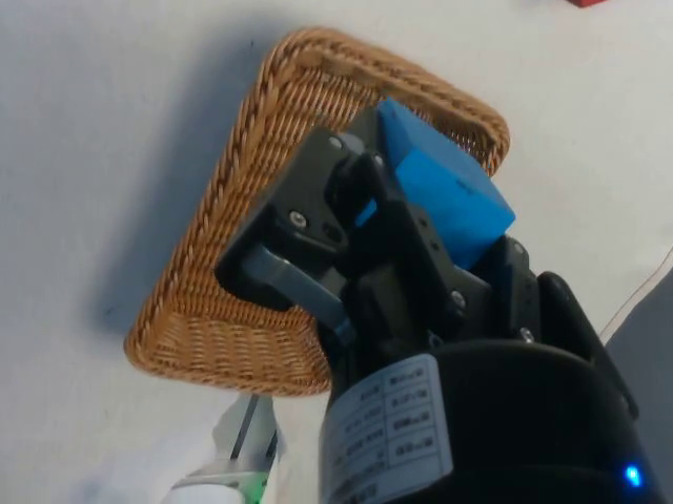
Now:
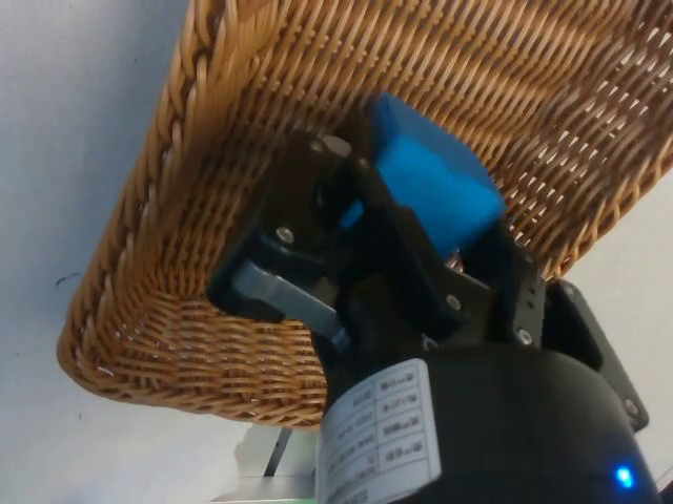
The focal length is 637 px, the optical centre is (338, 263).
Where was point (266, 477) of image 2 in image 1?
[232, 459]
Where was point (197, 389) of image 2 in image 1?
[201, 368]
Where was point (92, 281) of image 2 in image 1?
[152, 298]
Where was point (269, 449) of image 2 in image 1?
[235, 433]
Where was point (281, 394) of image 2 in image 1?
[251, 372]
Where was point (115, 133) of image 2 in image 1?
[155, 219]
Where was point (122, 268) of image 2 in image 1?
[170, 291]
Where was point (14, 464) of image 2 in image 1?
[54, 453]
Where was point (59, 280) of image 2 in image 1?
[109, 310]
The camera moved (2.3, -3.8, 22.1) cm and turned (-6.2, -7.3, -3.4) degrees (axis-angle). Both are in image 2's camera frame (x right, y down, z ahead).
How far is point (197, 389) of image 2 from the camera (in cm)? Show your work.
Same point in image 1: (201, 368)
Lens distortion: small
Corrected for the turn = (201, 368) rotated by (6.2, 7.3, 3.4) degrees = (281, 291)
Shift in y = 291 - 389 = -98 px
Pixels from centre = 291 - 263 = 28 px
Depth = (focal length * move down - pixels from centre * move ahead) / shift = (637 * (-3.8) - 28 * 22.1) / (-98) = (-2420.6 - 618.8) / (-98) = -3039.4 / (-98) = 31.0 cm
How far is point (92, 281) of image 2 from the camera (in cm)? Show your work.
Same point in image 1: (152, 298)
Lens distortion: small
Corrected for the turn = (152, 298) rotated by (6.2, 7.3, 3.4) degrees = (238, 221)
Shift in x = 238 - 92 = 146 px
Pixels from centre = 238 - 338 = -100 px
Depth = (focal length * move right - pixels from centre * move ahead) / shift = (637 * 2.3 - (-100) * 22.1) / 146 = (1465.1 - (-2210)) / 146 = 3675.1 / 146 = 25.2 cm
